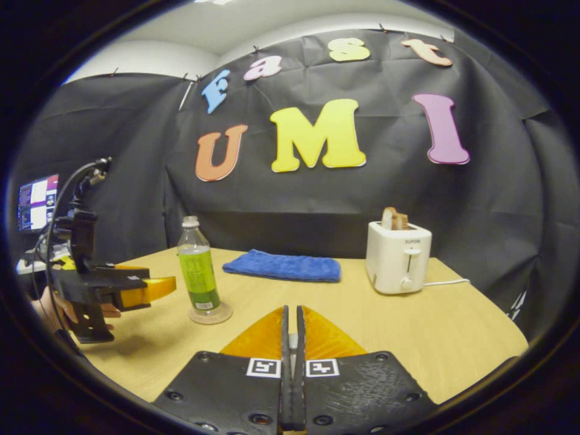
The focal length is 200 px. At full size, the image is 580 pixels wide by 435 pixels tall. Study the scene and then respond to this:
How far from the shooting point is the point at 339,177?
23.55 inches

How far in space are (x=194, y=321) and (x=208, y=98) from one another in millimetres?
1217

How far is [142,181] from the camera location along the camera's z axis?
0.797 metres

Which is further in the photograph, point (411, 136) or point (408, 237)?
point (411, 136)

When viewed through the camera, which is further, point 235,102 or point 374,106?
point 235,102

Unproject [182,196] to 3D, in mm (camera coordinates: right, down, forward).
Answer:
(-561, -130, 890)

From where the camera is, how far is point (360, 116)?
544 millimetres

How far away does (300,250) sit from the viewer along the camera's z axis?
0.675 m

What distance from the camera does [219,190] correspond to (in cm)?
79.5

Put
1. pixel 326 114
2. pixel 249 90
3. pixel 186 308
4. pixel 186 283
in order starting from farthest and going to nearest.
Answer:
pixel 249 90 → pixel 326 114 → pixel 186 308 → pixel 186 283

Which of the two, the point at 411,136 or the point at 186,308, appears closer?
the point at 186,308

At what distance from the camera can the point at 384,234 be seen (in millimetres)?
377

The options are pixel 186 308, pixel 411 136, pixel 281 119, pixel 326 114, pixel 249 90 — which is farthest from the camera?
pixel 249 90

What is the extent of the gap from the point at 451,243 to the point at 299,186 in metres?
0.581

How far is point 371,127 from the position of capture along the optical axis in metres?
0.532

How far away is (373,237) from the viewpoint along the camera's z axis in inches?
18.69

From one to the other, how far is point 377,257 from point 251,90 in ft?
3.154

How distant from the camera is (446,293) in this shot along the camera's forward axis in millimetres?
304

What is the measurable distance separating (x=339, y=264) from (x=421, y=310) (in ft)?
1.015

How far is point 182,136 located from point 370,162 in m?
1.021

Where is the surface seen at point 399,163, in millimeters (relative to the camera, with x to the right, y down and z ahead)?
(334, -192, 503)

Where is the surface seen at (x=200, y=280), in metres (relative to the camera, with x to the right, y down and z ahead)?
(-0.151, 0.119, 0.283)

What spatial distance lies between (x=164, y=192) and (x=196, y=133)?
0.418 meters
